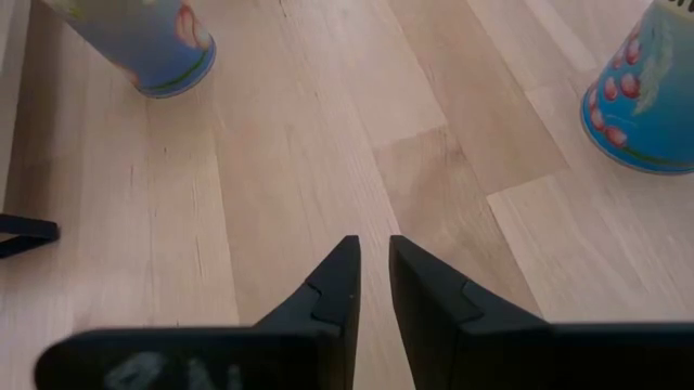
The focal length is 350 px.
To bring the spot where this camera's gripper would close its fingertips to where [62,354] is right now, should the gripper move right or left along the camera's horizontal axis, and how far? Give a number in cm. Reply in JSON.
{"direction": "left", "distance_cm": 3.8}

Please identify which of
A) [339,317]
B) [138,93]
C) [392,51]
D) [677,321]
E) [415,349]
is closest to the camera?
[339,317]

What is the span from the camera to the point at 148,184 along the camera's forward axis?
22.3 cm

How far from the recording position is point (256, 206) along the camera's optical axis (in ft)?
0.668

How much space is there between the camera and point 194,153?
0.742 ft

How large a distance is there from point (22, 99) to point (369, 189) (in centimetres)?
29.0

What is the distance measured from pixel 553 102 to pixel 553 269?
0.096 metres

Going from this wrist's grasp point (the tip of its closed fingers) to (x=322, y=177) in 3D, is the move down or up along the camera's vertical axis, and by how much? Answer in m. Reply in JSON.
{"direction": "up", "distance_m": 0.029}

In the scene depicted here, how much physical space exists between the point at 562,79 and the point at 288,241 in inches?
7.21

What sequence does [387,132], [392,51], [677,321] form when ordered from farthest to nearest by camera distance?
[392,51] > [387,132] > [677,321]

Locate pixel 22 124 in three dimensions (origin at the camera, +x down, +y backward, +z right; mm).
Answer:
(-53, -263, -245)

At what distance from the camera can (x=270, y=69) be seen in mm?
244

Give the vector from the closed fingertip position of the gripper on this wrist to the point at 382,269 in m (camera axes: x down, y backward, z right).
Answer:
(0.019, -0.069, 0.007)

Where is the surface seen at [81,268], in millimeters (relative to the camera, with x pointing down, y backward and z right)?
(43, -206, -157)

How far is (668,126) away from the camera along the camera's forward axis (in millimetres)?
149

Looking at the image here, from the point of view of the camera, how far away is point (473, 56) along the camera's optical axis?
0.723 ft

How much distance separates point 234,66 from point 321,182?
4.64 inches

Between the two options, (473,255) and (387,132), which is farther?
(387,132)

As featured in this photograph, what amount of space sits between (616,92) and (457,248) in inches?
4.10

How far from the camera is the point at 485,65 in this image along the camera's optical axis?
0.216 meters

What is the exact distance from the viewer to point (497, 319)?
59 millimetres

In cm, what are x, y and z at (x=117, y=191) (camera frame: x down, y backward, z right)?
(-0.2, -22.4, -14.7)

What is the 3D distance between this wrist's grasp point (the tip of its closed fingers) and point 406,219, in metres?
0.080

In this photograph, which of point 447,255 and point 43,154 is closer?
point 447,255

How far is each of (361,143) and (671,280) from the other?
0.161 metres

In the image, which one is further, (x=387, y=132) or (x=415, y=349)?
(x=387, y=132)

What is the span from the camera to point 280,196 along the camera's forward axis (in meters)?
0.204
